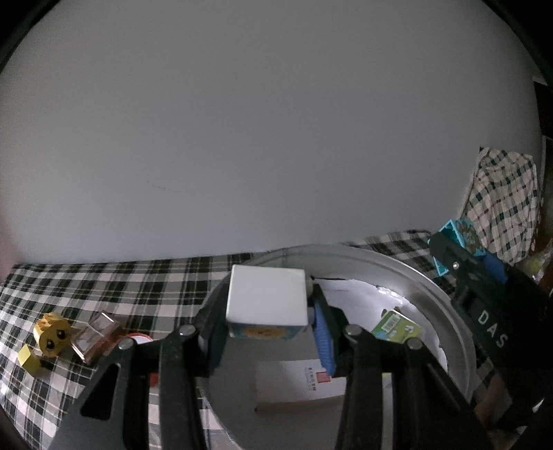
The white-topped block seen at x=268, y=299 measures 37 millimeters across.
